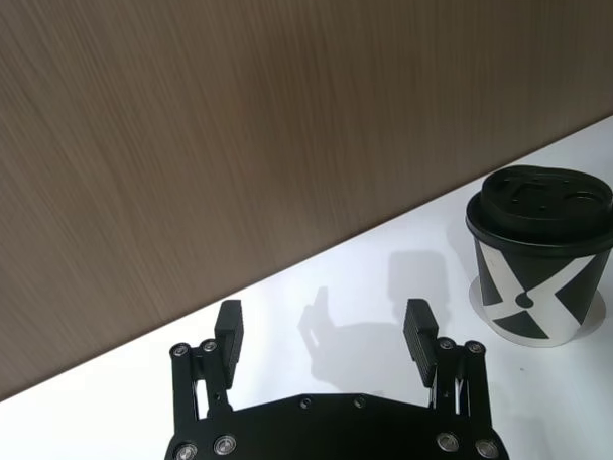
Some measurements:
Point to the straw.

not in this picture

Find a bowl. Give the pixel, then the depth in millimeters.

not in this picture

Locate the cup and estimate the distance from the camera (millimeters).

545,253, 214 millimeters

